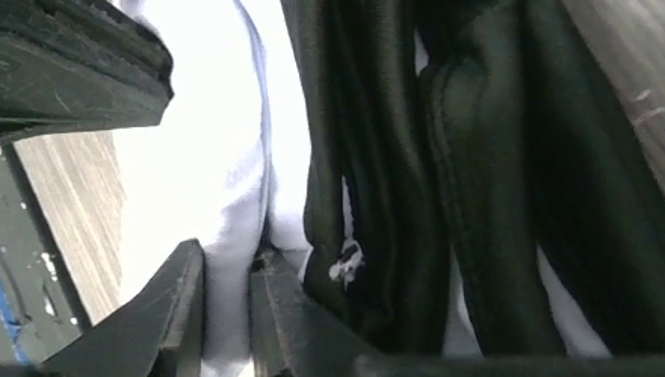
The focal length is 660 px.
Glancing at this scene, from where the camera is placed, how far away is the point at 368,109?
0.11m

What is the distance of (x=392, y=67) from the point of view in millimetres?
109

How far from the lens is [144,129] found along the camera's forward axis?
0.479ft

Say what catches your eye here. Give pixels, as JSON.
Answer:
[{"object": "black band", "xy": [452, 109]}]

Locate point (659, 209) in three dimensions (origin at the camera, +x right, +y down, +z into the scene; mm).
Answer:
(46, 3, 99)

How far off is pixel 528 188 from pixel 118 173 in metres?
0.14

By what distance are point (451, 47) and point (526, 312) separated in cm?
4.3

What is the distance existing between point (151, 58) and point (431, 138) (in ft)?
0.20

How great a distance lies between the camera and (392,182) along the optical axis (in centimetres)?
11.4

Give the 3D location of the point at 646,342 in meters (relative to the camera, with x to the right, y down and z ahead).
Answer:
(0.044, 0.022, 0.099)

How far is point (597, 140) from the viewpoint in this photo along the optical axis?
0.327 feet

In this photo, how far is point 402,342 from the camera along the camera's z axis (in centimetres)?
11.4

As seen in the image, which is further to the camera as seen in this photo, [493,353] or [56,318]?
[56,318]

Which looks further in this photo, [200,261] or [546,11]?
[200,261]

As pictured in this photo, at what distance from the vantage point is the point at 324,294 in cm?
11.6

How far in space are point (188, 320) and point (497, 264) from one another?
48 millimetres

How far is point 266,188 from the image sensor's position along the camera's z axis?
13.3 cm

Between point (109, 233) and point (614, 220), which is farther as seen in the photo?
point (109, 233)
